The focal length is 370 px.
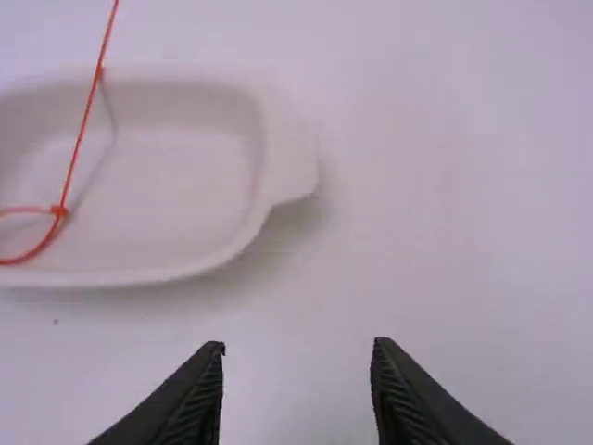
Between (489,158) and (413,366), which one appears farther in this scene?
(489,158)

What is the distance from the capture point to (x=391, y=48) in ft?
1.00

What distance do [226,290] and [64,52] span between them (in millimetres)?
272

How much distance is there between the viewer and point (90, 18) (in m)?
0.34

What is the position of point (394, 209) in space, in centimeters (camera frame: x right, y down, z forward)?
(6.0, -1.1, 22.5)

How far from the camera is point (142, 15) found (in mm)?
339

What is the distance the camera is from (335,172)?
239 millimetres

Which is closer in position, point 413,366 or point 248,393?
point 413,366

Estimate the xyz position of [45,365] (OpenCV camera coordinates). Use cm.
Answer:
(-12.8, 7.1, 18.3)

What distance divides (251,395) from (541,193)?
21.2 centimetres

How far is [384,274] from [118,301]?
0.15 meters

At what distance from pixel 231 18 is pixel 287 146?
0.20 metres

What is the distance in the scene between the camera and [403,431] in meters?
0.07

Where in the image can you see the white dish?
(251,199)

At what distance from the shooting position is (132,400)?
17.4 cm

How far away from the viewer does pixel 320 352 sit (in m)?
0.18

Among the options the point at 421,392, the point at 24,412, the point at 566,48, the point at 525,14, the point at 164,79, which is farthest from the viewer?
the point at 525,14

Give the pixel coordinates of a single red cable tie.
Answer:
[69,171]

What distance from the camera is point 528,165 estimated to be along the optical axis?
240 millimetres
